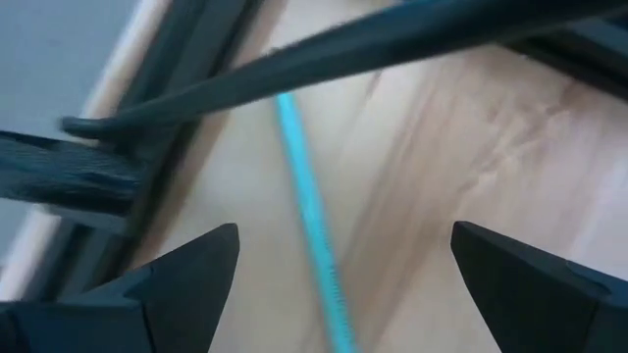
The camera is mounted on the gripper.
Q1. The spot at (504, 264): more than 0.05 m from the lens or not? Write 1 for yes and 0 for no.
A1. 1

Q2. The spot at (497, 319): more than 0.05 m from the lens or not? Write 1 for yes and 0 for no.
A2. 1

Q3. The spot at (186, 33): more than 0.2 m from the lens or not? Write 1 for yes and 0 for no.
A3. 0

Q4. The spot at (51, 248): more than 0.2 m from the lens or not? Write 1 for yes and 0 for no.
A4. 0

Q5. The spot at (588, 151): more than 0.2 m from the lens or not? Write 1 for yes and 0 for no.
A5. 0

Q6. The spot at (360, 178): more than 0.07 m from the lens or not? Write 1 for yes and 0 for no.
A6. 1

